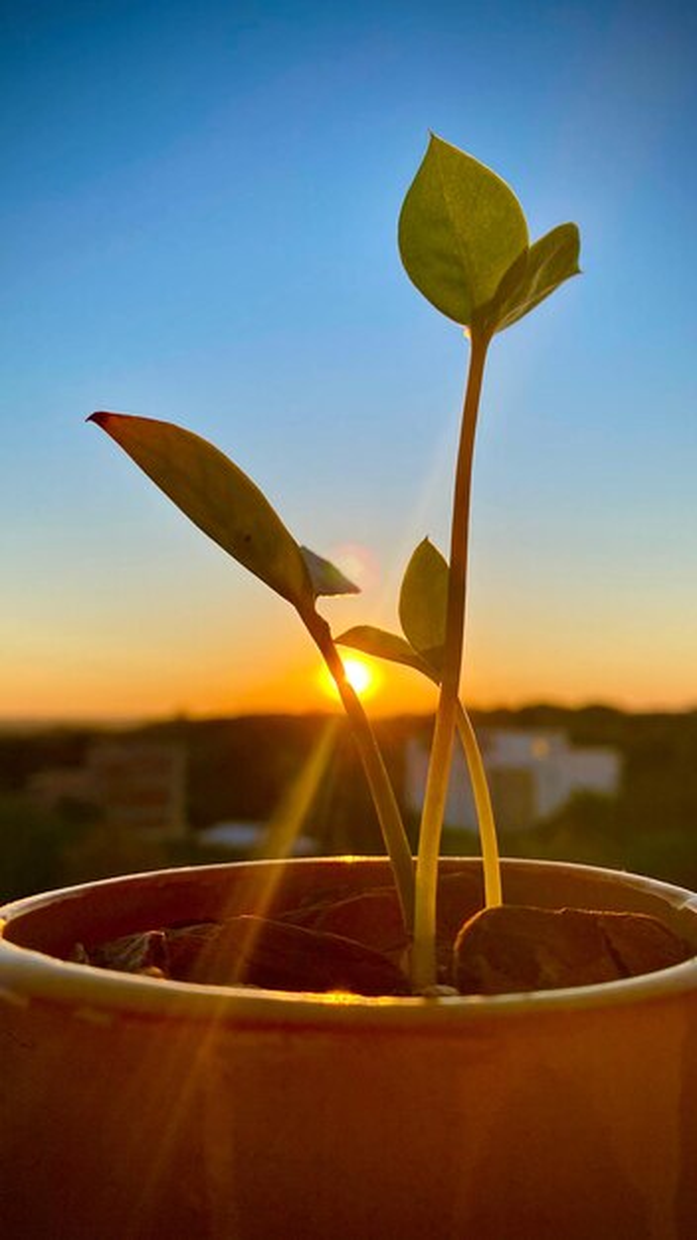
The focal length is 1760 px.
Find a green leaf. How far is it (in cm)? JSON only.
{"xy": [214, 500], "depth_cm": 27.3}
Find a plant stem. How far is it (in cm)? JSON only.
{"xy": [448, 682], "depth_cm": 28.6}
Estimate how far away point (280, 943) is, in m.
0.27
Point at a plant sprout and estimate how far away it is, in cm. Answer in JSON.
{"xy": [246, 527], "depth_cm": 27.5}
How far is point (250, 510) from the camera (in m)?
0.27
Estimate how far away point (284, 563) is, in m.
0.28
